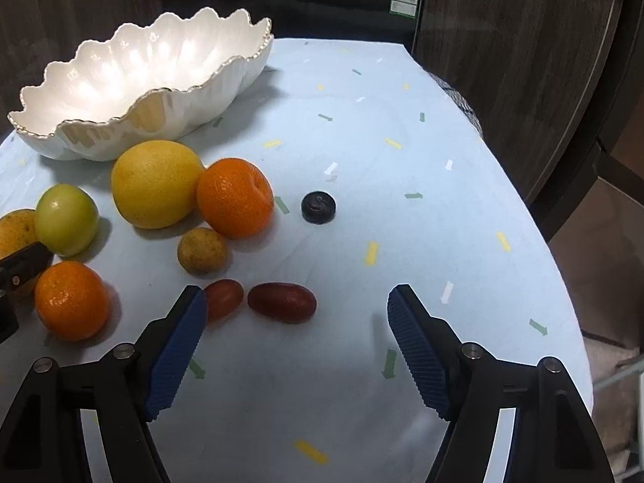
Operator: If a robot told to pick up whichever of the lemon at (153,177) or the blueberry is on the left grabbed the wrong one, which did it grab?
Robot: the blueberry
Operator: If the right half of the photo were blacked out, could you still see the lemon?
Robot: yes
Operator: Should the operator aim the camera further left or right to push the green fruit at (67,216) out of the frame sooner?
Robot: right
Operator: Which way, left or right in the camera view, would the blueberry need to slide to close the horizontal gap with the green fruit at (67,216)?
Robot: left
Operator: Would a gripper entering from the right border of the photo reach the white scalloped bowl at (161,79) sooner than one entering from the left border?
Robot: no
